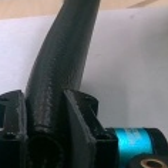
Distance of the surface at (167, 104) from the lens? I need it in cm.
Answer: Around 26.0 cm
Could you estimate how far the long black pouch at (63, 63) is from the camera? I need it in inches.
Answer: Around 5.1 in
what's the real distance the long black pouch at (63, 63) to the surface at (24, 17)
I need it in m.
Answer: Around 0.282 m
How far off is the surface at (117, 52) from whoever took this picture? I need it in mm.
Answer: Around 324 mm
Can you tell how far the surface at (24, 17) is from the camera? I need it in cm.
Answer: Around 39.3 cm
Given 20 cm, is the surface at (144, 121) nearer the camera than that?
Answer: Nope
